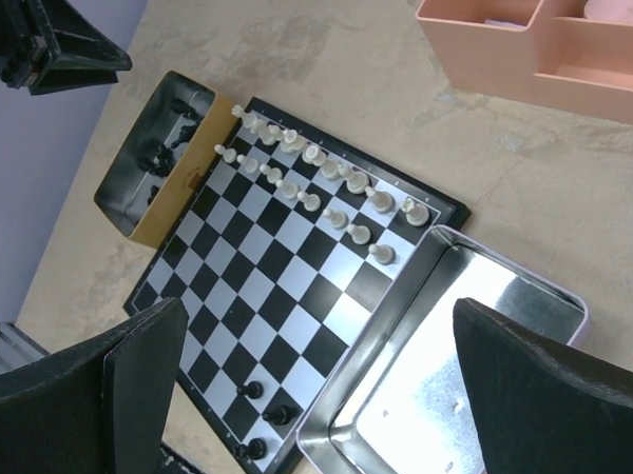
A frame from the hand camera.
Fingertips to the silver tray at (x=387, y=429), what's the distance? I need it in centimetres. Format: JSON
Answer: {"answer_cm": 23.2}
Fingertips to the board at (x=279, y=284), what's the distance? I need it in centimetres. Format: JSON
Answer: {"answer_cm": 26.9}
